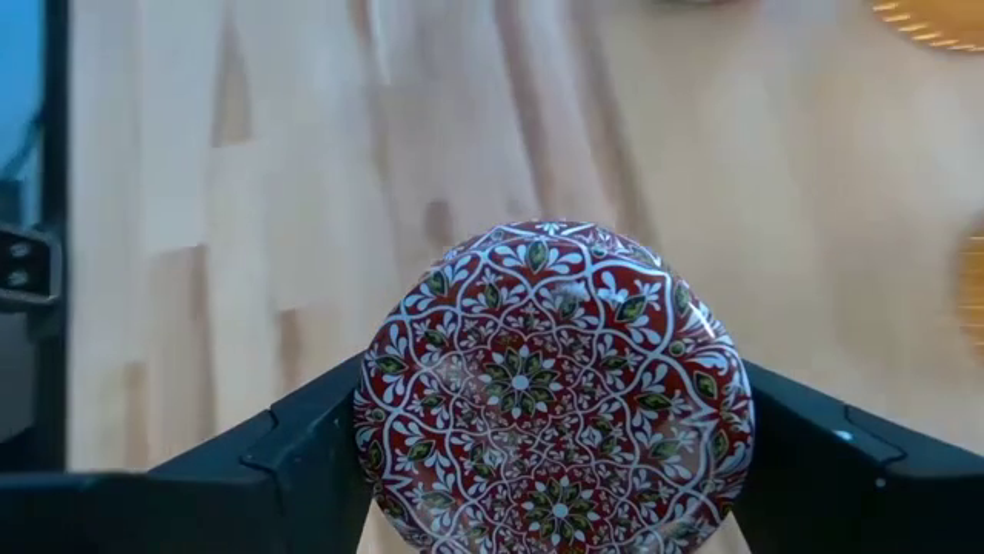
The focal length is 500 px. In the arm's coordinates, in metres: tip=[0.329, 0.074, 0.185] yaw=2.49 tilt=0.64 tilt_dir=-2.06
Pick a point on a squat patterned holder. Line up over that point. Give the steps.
Squat patterned holder: pixel (555, 391)
Spot straight below the gripper: (550, 363)
Error right in the image ≈ 0.002 m
Error up in the image ≈ -0.007 m
Image right, in the arm's axes = (cos(yaw), sin(yaw)) = (cos(2.49), sin(2.49)) = (-0.795, 0.606)
Image up, in the arm's axes = (-sin(yaw), cos(yaw)) = (-0.606, -0.795)
Move = error right × image right + error up × image up = 0.002 × (-0.795, 0.606) + (-0.007) × (-0.606, -0.795) = (0.003, 0.007) m
Goal = tip + move = (0.329, 0.074) + (0.003, 0.007) = (0.332, 0.081) m
Distance to move = √(0.003² + 0.007²) = 0.008 m
Lined up before the move (within 0.02 m)? 0.008 < 0.02, so yes
